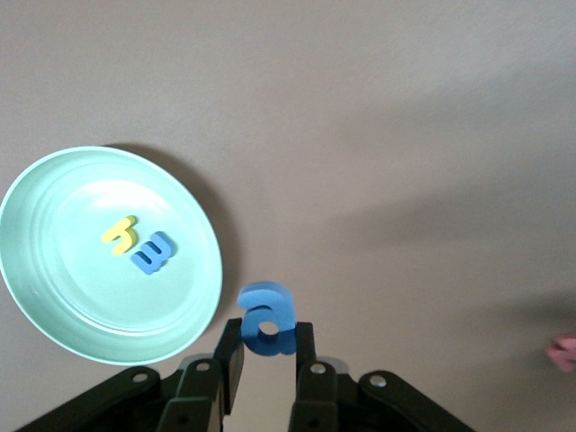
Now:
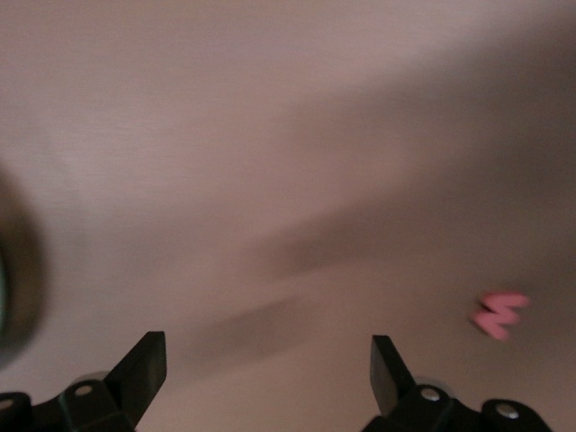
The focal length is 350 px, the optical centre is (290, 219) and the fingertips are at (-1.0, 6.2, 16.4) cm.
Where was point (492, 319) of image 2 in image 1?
[562, 356]
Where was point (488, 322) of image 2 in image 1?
[559, 357]
